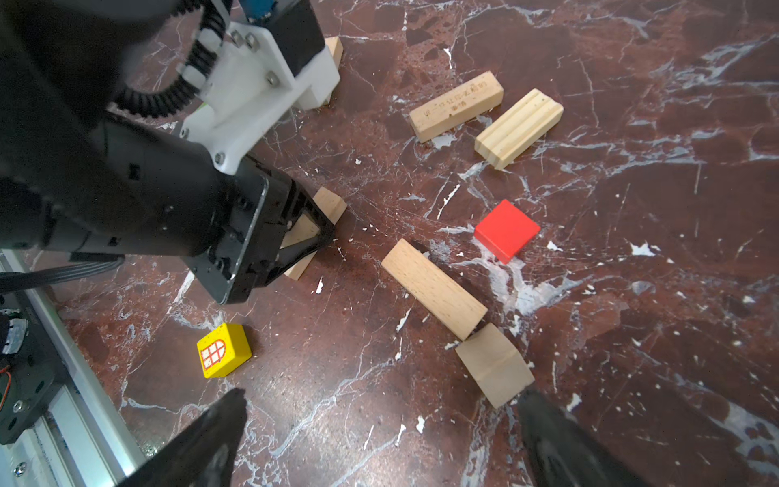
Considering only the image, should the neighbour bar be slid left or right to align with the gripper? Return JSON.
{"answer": "left"}
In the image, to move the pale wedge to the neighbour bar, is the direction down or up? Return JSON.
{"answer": "up"}
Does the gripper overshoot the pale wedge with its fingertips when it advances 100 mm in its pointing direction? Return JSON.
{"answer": true}
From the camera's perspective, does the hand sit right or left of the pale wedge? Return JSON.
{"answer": "left"}
